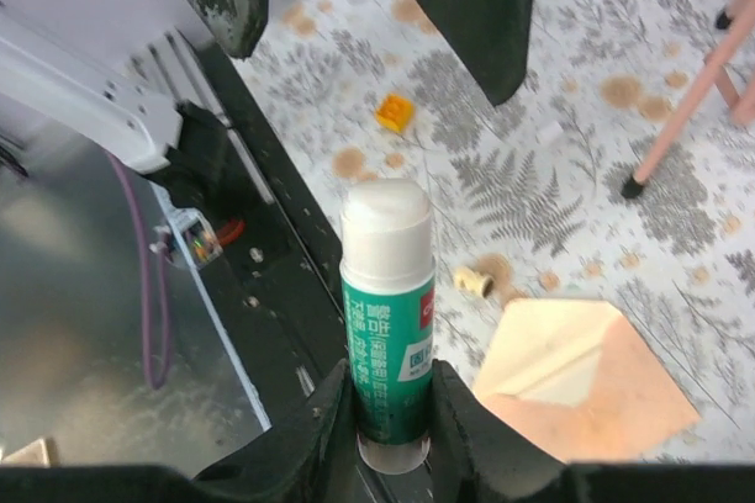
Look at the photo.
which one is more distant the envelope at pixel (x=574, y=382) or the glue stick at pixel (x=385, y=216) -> The envelope
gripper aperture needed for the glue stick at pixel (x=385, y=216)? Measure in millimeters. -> 18 millimeters
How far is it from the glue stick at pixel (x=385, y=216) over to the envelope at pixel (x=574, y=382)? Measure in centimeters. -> 44 centimeters
